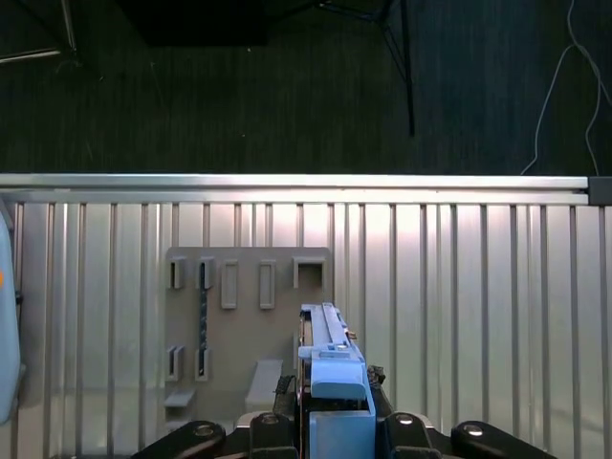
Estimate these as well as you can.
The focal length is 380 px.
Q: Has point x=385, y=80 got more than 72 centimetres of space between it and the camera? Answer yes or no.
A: yes
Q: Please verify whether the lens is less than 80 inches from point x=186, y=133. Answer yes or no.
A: yes
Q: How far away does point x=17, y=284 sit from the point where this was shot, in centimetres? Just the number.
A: 47.3
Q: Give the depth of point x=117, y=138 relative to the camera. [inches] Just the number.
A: 51.0
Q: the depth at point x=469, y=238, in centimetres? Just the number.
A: 48.9
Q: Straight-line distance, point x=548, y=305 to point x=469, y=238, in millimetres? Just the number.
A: 136
